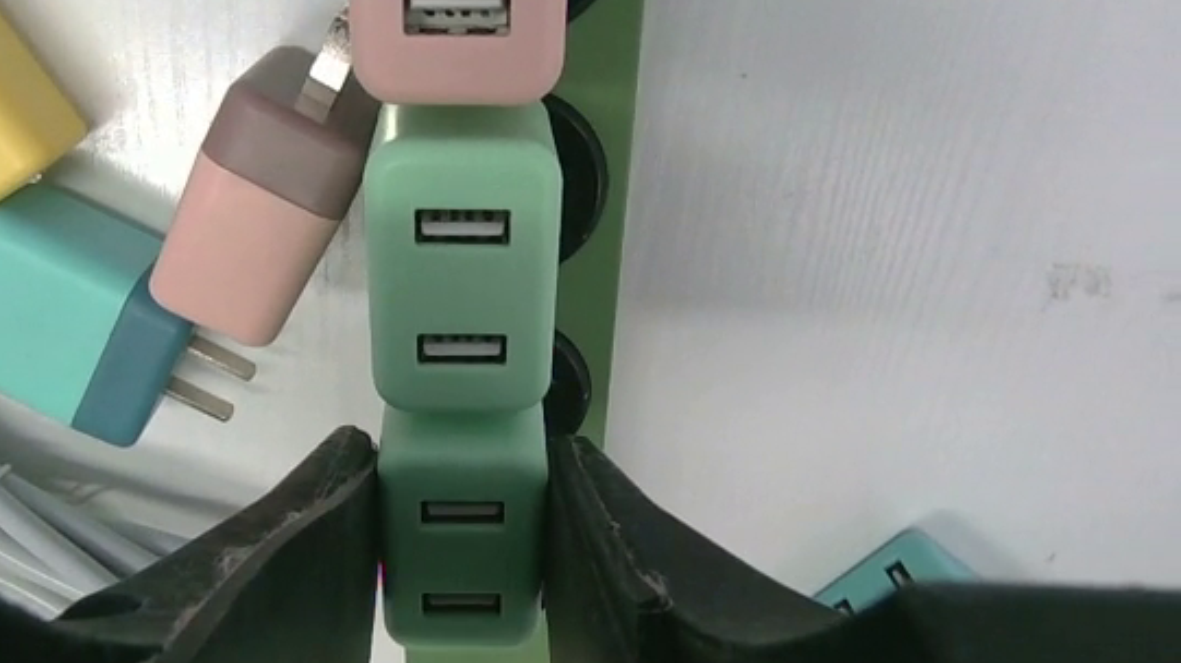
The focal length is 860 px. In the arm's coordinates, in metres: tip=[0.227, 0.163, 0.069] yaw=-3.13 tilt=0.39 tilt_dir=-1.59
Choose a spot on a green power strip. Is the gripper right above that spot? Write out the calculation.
Green power strip: pixel (605, 31)
Going straight down, the gripper lands at: (462, 447)
Offset right in the image ≈ 0.025 m
Offset up in the image ≈ 0.065 m
Image right, in the arm's axes = (cos(yaw), sin(yaw)) = (cos(-3.13), sin(-3.13)) = (-1.000, -0.012)
Image up, in the arm's axes = (-sin(yaw), cos(yaw)) = (0.012, -1.000)
Move = offset right × image right + offset up × image up = 0.025 × (-1.000, -0.012) + 0.065 × (0.012, -1.000) = (-0.024, -0.065) m
Target = tip + move = (0.227, 0.163) + (-0.024, -0.065) = (0.203, 0.098) m
Distance to move = √((-0.024)² + (-0.065)²) = 0.069 m
Lined up (within 0.02 m)? 0.069 ≥ 0.02, so no
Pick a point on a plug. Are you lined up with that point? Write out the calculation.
Plug: pixel (53, 323)
Going straight down, the gripper lands at: (462, 447)
Offset right in the image ≈ -0.083 m
Offset up in the image ≈ 0.008 m
Image right, in the arm's axes = (cos(yaw), sin(yaw)) = (cos(-3.13), sin(-3.13)) = (-1.000, -0.012)
Image up, in the arm's axes = (-sin(yaw), cos(yaw)) = (0.012, -1.000)
Move = offset right × image right + offset up × image up = -0.083 × (-1.000, -0.012) + 0.008 × (0.012, -1.000) = (0.083, -0.007) m
Target = tip + move = (0.227, 0.163) + (0.083, -0.007) = (0.310, 0.156) m
Distance to move = √(0.083² + (-0.007)²) = 0.083 m
Lined up (within 0.02 m)? 0.083 ≥ 0.02, so no
